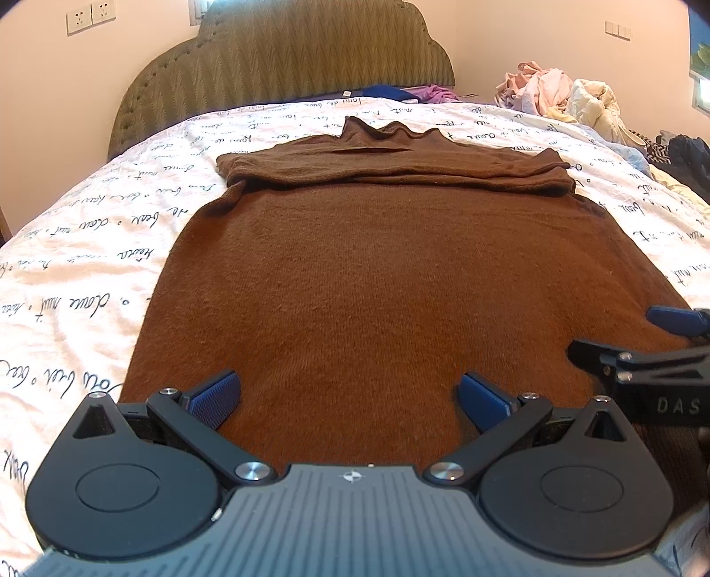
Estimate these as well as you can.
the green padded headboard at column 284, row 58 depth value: 102 centimetres
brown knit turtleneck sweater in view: yes
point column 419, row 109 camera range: 56 centimetres
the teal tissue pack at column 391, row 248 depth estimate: no teal tissue pack visible
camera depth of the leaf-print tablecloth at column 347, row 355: can't see any leaf-print tablecloth
